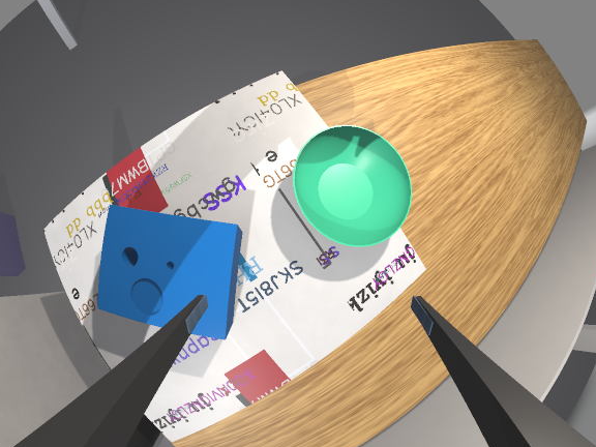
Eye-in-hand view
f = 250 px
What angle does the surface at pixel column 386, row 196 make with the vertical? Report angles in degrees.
51 degrees.

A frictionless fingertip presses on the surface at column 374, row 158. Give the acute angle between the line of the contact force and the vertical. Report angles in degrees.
42 degrees.

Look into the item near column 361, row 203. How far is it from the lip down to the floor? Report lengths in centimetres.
3.9 cm.

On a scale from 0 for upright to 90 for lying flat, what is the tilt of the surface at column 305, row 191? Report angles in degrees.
47 degrees.

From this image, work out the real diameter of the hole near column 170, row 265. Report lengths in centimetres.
0.8 cm.

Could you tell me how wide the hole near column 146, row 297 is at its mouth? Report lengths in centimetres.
3.7 cm.

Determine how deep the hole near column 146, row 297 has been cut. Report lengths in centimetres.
0.4 cm.

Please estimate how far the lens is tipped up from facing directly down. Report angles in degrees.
12 degrees.

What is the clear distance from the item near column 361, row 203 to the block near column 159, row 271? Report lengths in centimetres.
6.5 cm.

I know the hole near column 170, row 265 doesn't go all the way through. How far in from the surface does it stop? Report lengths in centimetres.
0.5 cm.

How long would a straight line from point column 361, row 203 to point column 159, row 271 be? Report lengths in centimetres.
24.7 cm.

